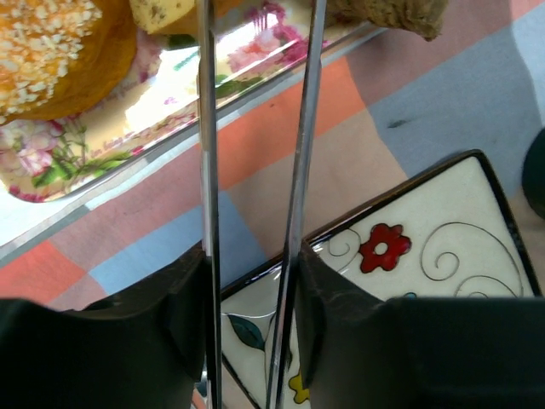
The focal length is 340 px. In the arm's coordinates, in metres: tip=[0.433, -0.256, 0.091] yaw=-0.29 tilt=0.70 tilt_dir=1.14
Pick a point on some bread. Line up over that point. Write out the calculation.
Bread: at (66, 50)
Where the gripper would land: (246, 214)
Error right in the picture ~ -0.069 m
Error up in the picture ~ 0.078 m
Picture right, in the arm's axes = (cos(yaw), sin(yaw)) = (cos(-0.29), sin(-0.29)) = (0.958, -0.286)
Picture up, in the arm's axes = (-sin(yaw), cos(yaw)) = (0.286, 0.958)
Move = error right * picture right + error up * picture up = -0.069 * (0.958, -0.286) + 0.078 * (0.286, 0.958) = (-0.044, 0.094) m
Goal = tip + move = (0.433, -0.256) + (-0.044, 0.094) = (0.389, -0.162) m
Length of the move = sqrt((-0.044)**2 + 0.094**2) = 0.104 m
Already lined up (within 0.02 m)? 0.104 >= 0.02, so no
